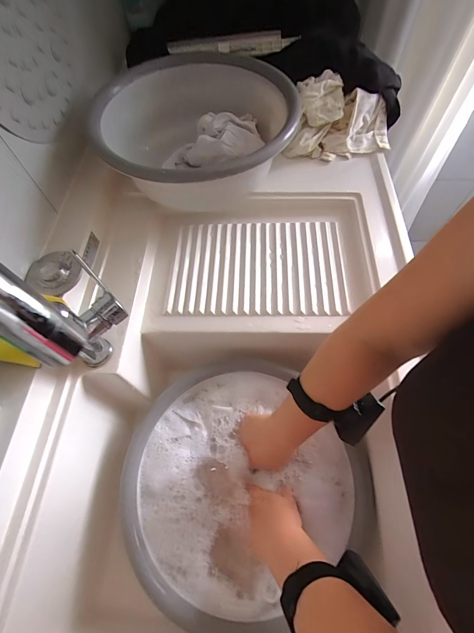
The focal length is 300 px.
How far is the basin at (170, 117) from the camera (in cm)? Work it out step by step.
Endpoints: (87, 125), (299, 123)
Physical span ≈ 40.9 cm
Apparent span = √((299 - 87)² + (125 - 123)²) = 212 px
Distance = focal length · physical span / apparent span = 300 · 40.9 / 212 = 57.9 cm
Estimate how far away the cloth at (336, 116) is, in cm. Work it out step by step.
Endpoints: (284, 149), (389, 149)
Physical span ≈ 22.1 cm
Apparent span = 389 - 284 = 105 px
Distance = focal length · physical span / apparent span = 300 · 22.1 / 105 = 63.1 cm
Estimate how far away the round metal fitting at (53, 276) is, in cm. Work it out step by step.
Endpoints: (26, 274), (81, 274)
Physical span ≈ 8.7 cm
Apparent span = 81 - 26 = 55 px
Distance = focal length · physical span / apparent span = 300 · 8.7 / 55 = 47.5 cm
